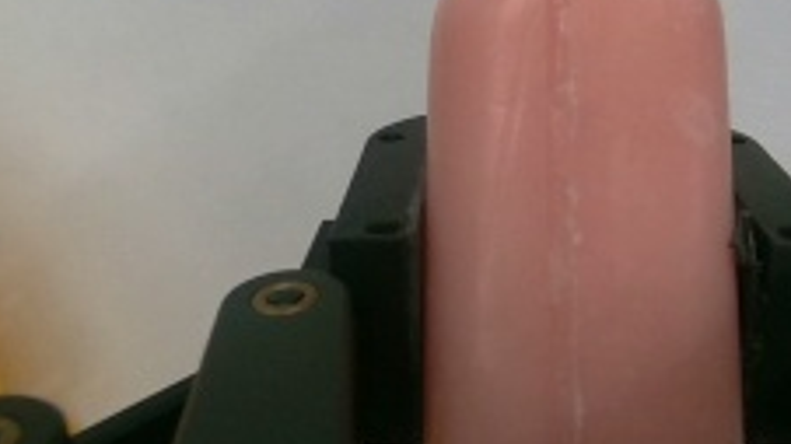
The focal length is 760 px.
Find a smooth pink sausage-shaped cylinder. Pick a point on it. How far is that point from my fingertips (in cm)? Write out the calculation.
Where the fingertips would meet: pixel (541, 166), depth ≈ 10.8 cm
Smooth pink sausage-shaped cylinder: pixel (582, 312), depth ≈ 7.5 cm
Forward = object depth - fingertip depth = 7.5 - 10.8 = -3.3 cm
Right of the fingertips ≈ 0.3 cm
Down from the fingertips ≈ 1.6 cm
Distance = √(forward² + right² + down²) = √((-3.3)² + 0.3² + 1.6²) = 3.7 cm
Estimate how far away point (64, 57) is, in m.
0.21
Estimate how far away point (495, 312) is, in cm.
7.6
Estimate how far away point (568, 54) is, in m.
0.08
